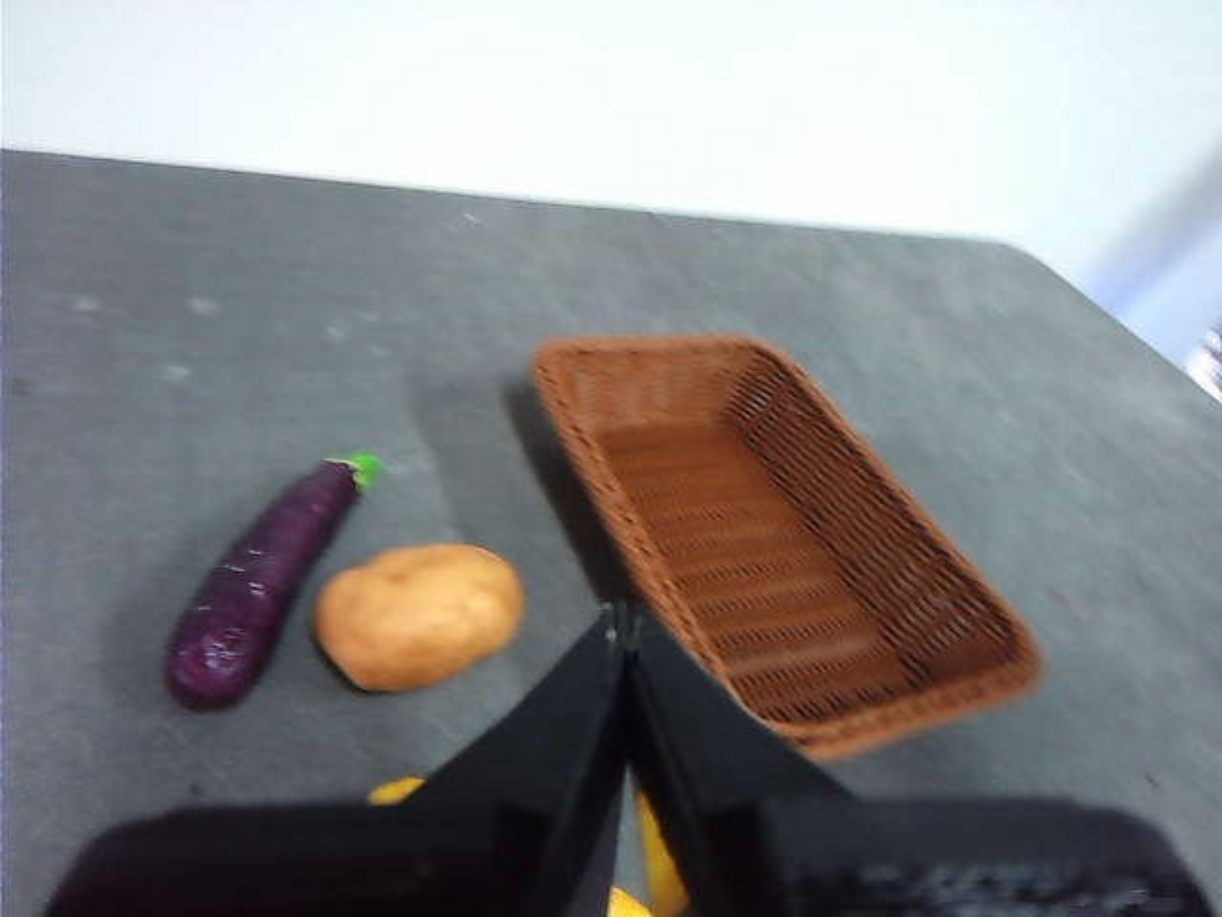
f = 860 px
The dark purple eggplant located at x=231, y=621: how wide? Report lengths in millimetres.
About 33 millimetres, judging by the image.
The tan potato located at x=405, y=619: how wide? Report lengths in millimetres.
About 60 millimetres, judging by the image.
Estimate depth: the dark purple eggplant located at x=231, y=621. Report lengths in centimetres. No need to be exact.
The dark purple eggplant located at x=231, y=621 sits about 35 centimetres away.
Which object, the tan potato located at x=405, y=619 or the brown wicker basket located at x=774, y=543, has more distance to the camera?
That would be the brown wicker basket.
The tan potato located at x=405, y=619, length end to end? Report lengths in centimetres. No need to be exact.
It measures roughly 9 centimetres.
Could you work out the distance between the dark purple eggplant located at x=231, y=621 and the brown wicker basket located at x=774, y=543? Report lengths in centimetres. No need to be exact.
Around 31 centimetres, point to point.
